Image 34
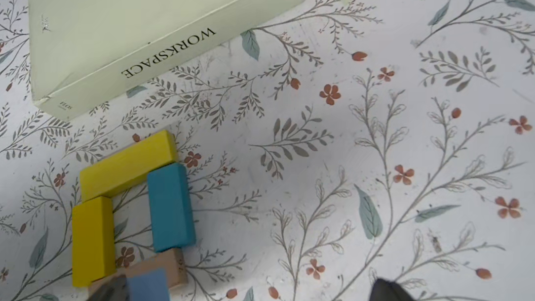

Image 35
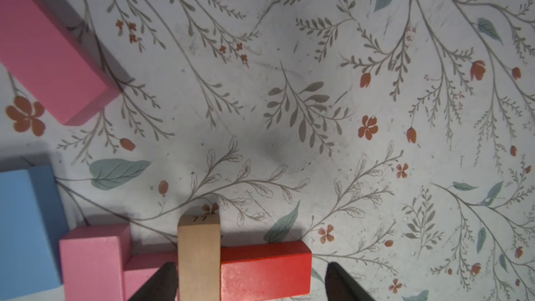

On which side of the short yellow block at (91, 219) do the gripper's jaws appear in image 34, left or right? right
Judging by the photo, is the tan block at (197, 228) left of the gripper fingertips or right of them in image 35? left
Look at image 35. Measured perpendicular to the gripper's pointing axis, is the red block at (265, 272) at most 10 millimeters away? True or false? false
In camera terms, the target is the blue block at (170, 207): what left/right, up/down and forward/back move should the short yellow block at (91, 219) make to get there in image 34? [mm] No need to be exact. 70 millimeters to the right; 14 millimeters up; 15 millimeters back
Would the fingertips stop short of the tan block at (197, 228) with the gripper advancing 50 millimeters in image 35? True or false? false
